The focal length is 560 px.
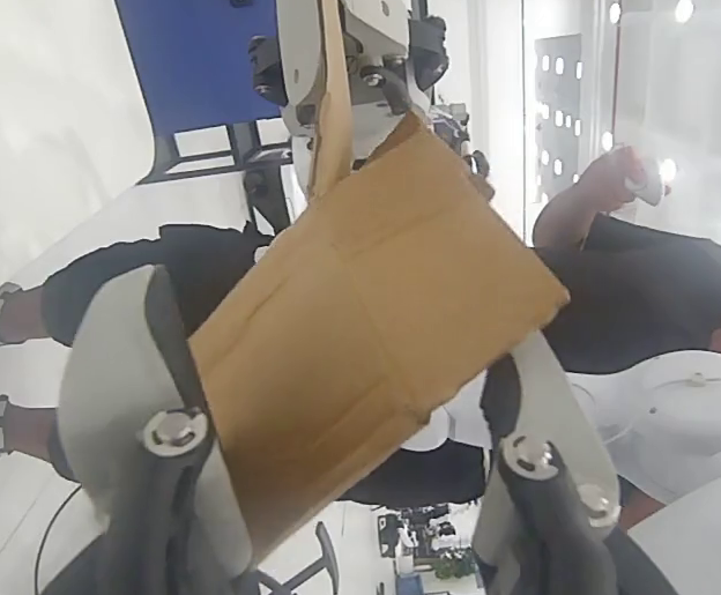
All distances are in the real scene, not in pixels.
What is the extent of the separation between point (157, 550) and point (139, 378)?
0.033m

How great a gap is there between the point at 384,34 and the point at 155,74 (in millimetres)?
591

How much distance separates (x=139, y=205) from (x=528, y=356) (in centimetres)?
217.0

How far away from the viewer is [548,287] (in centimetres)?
11.7

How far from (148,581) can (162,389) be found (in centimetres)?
3.5

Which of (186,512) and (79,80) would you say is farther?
(79,80)

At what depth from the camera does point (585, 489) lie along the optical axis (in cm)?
8.6

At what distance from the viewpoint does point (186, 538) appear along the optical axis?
0.078m

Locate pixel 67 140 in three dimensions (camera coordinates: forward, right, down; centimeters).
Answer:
(44.8, -23.7, -12.7)

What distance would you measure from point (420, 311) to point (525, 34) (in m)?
8.026

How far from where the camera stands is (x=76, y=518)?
1.432 m

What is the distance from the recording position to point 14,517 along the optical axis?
1.222 meters

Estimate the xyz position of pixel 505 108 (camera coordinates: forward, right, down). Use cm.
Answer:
(738.2, 192.2, -250.8)

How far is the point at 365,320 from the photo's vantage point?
0.399 ft

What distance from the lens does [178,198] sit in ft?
8.032

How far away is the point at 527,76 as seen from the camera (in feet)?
23.813

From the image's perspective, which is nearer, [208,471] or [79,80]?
[208,471]

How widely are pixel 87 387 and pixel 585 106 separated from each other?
802.8 centimetres

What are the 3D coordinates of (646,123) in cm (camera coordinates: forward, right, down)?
(658.6, 342.2, -208.8)

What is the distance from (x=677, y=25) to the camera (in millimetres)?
5992
